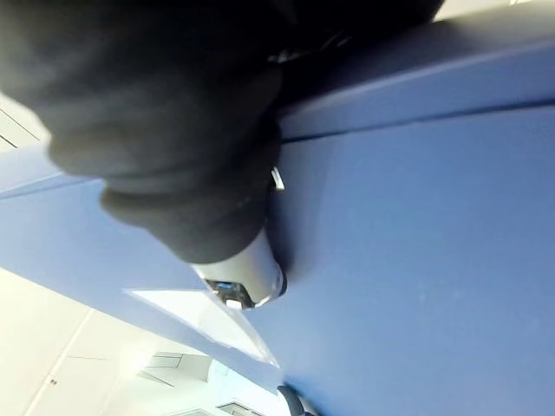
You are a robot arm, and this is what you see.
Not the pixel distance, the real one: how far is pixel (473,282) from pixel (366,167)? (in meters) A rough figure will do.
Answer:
0.05 m
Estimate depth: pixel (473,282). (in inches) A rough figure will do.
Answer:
3 in
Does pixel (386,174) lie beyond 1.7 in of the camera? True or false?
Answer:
true
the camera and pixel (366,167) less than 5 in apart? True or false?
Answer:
true
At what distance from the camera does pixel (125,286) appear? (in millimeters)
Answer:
163 mm
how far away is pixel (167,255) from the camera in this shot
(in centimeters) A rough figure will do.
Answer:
12 cm
